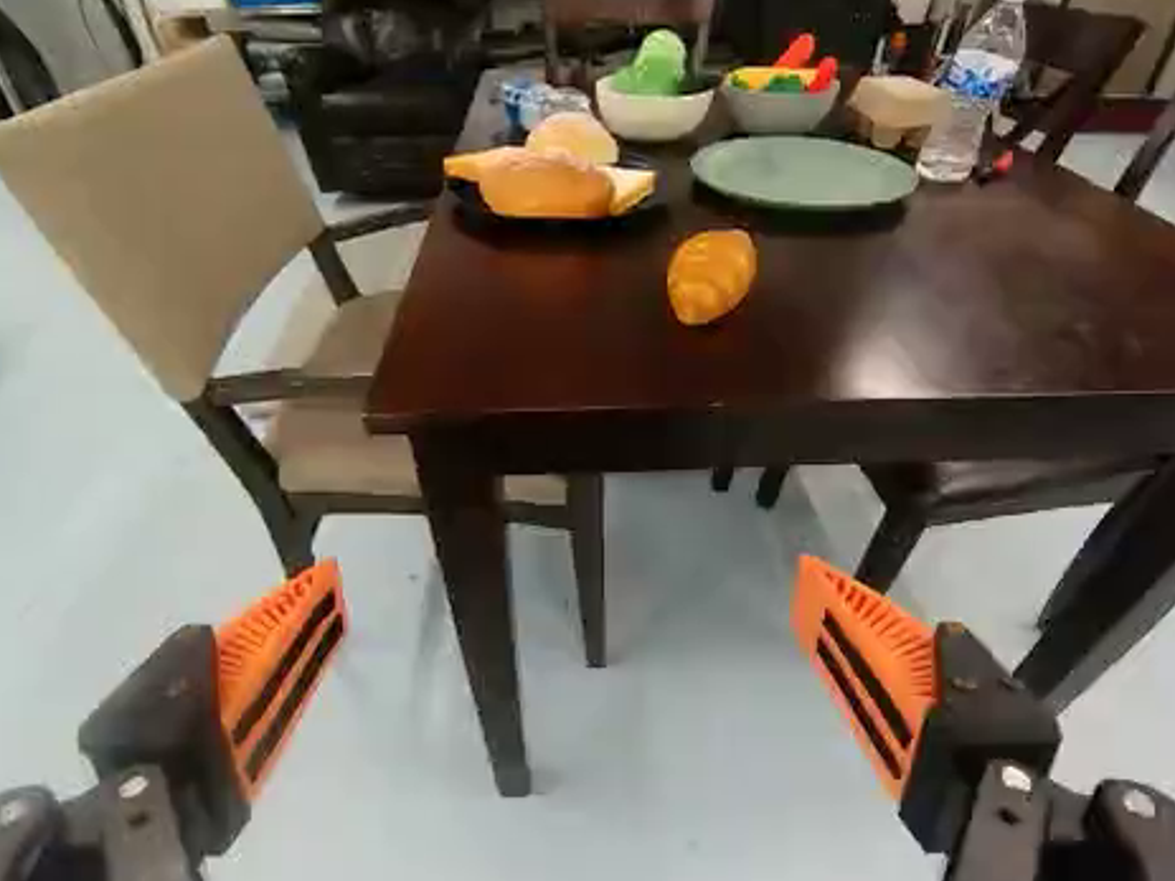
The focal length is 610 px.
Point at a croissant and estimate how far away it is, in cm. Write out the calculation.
Position in the image: (711, 267)
Opposite edges: (668, 276), (752, 276)
Size in pixels = 752 - 668 = 84 px
Real size ≈ 6.5 cm
Depth = focal length × real size / size in pixels = 610 × 6.5 / 84 = 47.2 cm
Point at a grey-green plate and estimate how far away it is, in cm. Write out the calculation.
Position in the image: (790, 173)
Opposite edges: (694, 173), (914, 173)
Size in pixels = 914 - 694 = 220 px
Real size ≈ 25.3 cm
Depth = focal length × real size / size in pixels = 610 × 25.3 / 220 = 70.2 cm
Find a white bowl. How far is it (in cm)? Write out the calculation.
Position in the image: (638, 118)
Opposite edges: (597, 106), (700, 119)
Size in pixels = √((700 - 597)² + (119 - 106)²) = 104 px
Real size ≈ 14.1 cm
Depth = focal length × real size / size in pixels = 610 × 14.1 / 104 = 82.7 cm
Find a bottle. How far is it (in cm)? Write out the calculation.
Position in the image: (983, 67)
Opposite edges: (946, 70), (1001, 95)
Size in pixels = √((1001 - 946)² + (95 - 70)²) = 60 px
Real size ≈ 6.8 cm
Depth = focal length × real size / size in pixels = 610 × 6.8 / 60 = 69.1 cm
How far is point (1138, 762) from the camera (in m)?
0.860
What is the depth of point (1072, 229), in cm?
61.0
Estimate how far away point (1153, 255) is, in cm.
56.0
